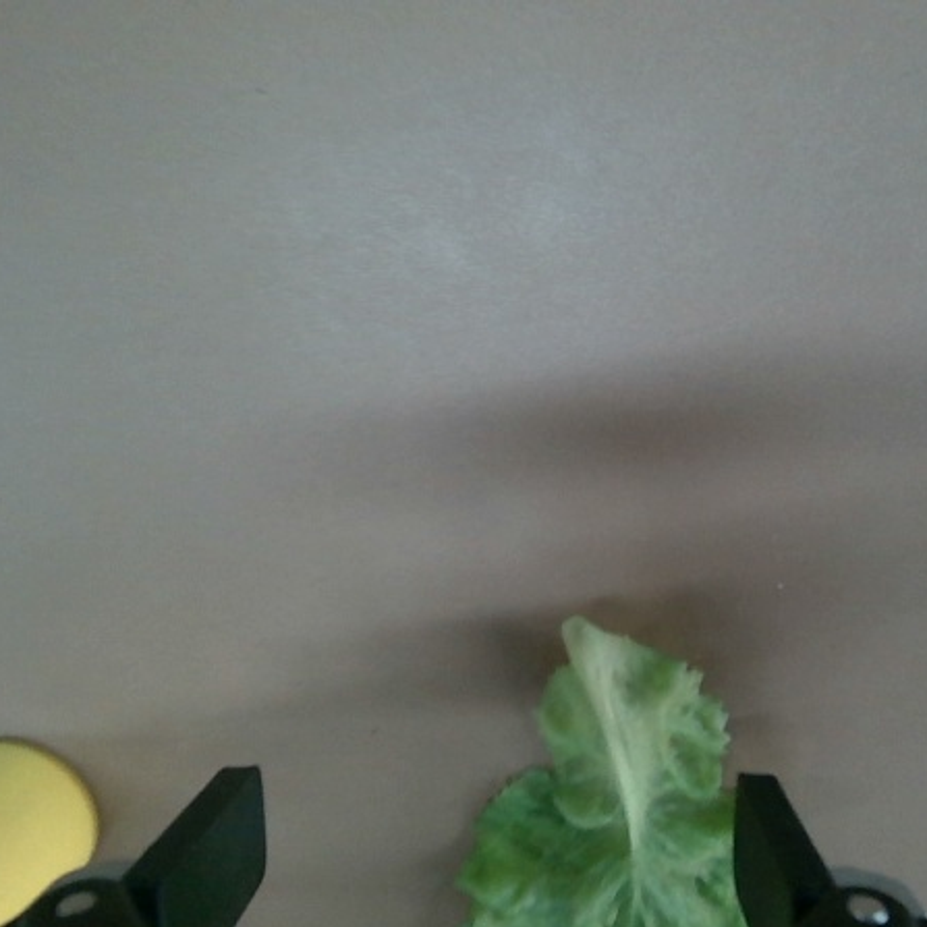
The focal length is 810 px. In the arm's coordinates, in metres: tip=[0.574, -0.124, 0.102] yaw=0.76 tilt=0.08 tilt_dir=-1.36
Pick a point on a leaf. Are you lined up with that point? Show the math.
Leaf: at (616, 851)
Going straight down, the gripper lands at: (535, 622)
Gap right in the picture ≈ 0.026 m
Gap up in the picture ≈ -0.077 m
Picture right, in the arm's axes = (cos(yaw), sin(yaw)) = (cos(0.76), sin(0.76)) = (0.725, 0.689)
Picture up, in the arm's axes = (-sin(yaw), cos(yaw)) = (-0.689, 0.725)
Move = gap right × picture right + gap up × picture up = 0.026 × (0.725, 0.689) + (-0.077) × (-0.689, 0.725) = (0.072, -0.038) m
New position = tip + move = (0.574, -0.124) + (0.072, -0.038) = (0.646, -0.162) m
Length of the move = √(0.072² + (-0.038)²) = 0.081 m
Lined up (within 0.02 m)? 0.081 ≥ 0.02, so no
